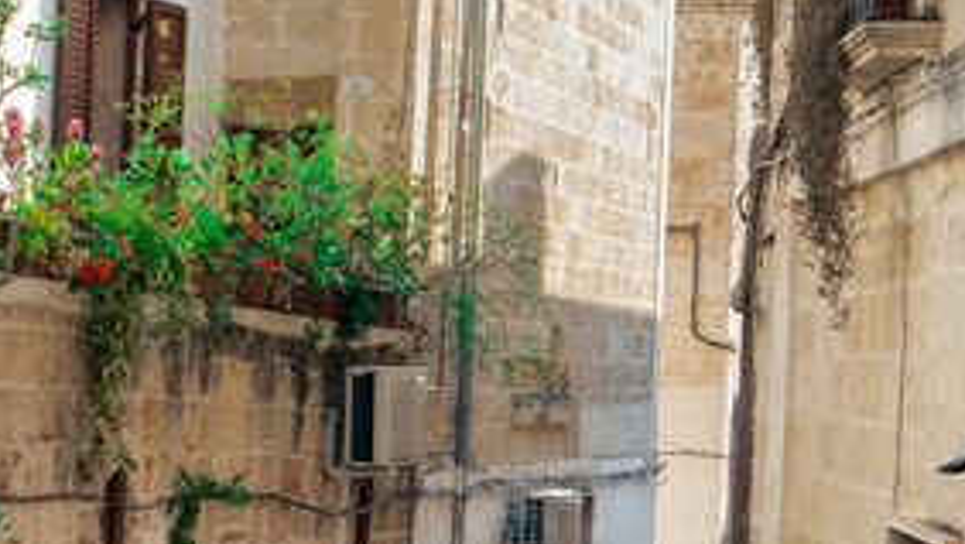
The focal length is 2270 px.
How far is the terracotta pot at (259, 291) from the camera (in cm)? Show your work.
Edges: (233, 290), (284, 290)
True span ≈ 26.2 cm
Apparent span = 284 − 233 = 51 px
Distance = focal length × true span / apparent span = 2270 × 26.2 / 51 = 1166.2 cm
